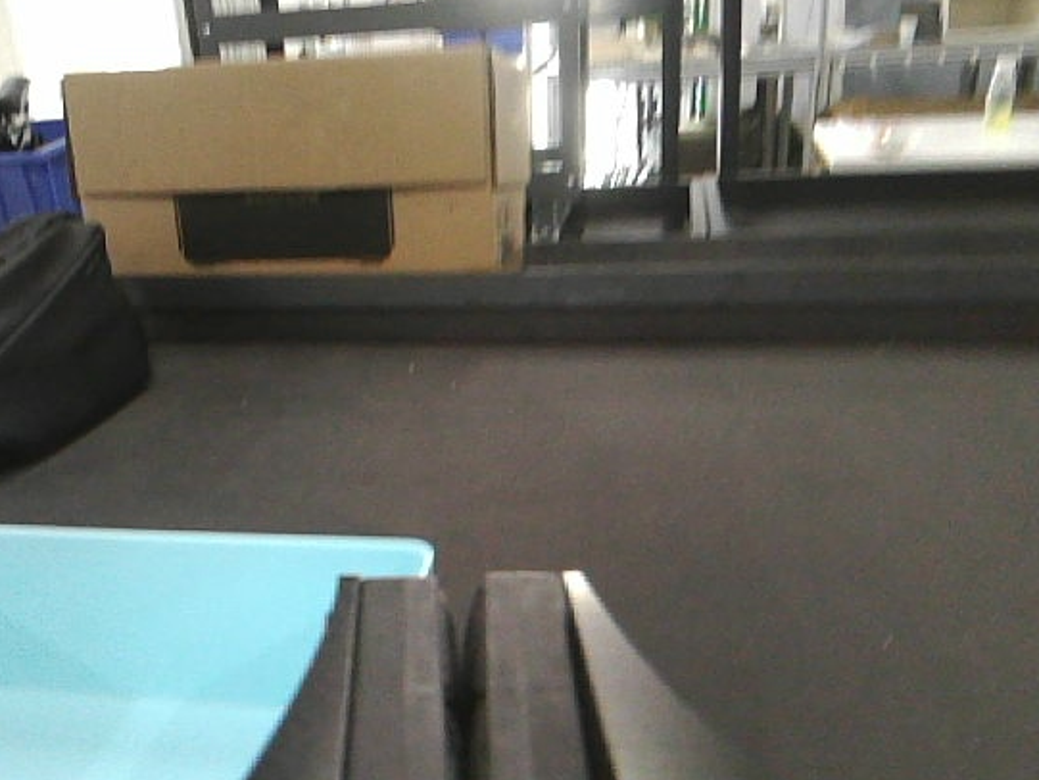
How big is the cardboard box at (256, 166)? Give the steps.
True span ≈ 49.4 cm
Edges: (76, 174), (529, 156)
Apparent span = √((529 - 76)² + (174 - 156)²) = 453 px
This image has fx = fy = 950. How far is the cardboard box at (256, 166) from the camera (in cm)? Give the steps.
Distance from the camera = focal length · true span / apparent span = 950 · 49.4 / 453 = 103.6 cm
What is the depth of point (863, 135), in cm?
200.0
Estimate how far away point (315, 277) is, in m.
1.00
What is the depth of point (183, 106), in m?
0.99
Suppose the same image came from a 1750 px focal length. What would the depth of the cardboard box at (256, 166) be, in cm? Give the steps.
Distance from the camera = focal length · true span / apparent span = 1750 · 49.4 / 453 = 190.8 cm
